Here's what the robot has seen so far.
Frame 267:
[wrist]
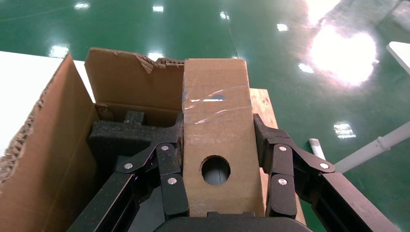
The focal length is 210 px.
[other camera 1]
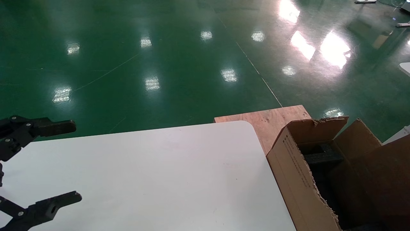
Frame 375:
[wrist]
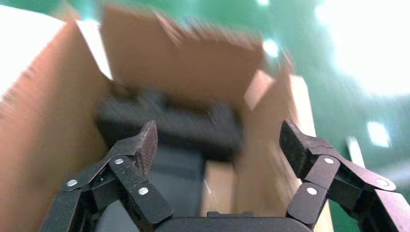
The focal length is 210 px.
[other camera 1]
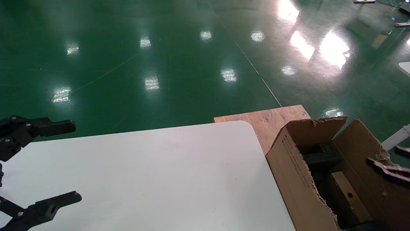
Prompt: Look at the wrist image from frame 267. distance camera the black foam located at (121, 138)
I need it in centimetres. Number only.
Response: 46.1

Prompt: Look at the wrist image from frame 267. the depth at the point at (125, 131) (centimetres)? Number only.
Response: 47.0

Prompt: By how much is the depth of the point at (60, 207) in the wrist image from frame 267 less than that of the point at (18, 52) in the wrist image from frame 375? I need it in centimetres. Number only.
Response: 6.0

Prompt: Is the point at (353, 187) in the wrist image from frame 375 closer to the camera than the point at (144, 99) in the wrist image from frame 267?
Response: Yes.

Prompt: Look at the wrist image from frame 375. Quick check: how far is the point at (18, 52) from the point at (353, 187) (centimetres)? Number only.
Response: 59.1

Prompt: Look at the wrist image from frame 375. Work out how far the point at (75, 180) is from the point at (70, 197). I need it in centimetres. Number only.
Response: 1.1

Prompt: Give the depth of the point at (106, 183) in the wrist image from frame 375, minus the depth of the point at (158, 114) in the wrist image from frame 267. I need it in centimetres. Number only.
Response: -44.1

